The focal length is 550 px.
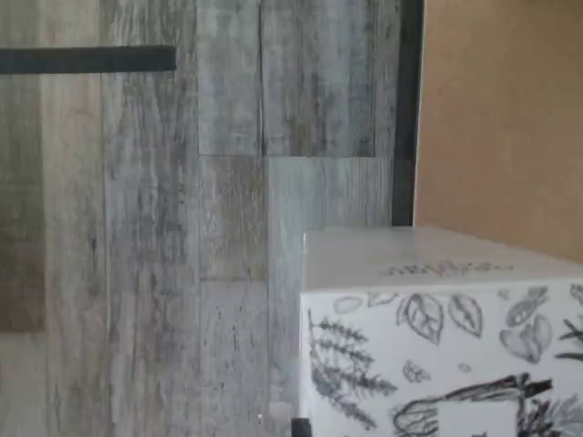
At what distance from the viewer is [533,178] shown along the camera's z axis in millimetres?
350

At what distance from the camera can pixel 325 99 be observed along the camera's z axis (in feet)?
1.367

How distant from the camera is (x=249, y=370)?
17.17 inches

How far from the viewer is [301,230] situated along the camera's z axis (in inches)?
16.79

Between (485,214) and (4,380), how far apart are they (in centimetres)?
38.2

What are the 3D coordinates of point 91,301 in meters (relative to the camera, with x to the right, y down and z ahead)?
(-0.161, 0.057, 0.429)

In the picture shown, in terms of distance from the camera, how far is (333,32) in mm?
412

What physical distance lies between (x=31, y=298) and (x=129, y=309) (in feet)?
0.248

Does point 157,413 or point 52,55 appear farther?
point 157,413

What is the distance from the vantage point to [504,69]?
0.342 metres

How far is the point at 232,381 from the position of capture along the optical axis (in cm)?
43.7

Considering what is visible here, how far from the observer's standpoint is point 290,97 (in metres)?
0.416

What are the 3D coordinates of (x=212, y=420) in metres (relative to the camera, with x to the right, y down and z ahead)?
(-0.069, 0.152, 0.439)

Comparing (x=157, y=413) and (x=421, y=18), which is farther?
(x=157, y=413)

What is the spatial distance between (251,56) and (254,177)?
8.9cm

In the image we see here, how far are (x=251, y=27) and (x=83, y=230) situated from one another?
0.656 feet

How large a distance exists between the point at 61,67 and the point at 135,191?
4.15 inches

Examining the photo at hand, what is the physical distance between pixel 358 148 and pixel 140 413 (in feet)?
0.884

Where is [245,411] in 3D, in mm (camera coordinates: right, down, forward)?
(-43, 146, 439)

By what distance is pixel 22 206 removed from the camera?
1.384 ft
